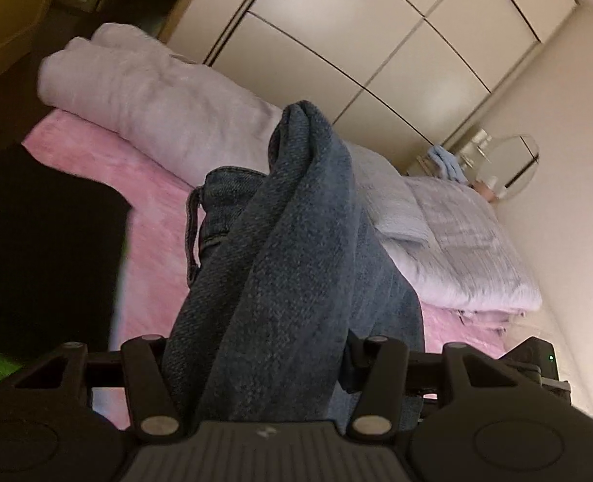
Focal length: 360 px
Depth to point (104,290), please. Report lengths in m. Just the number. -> 0.341
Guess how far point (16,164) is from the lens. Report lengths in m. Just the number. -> 0.338
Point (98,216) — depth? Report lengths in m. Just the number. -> 0.390
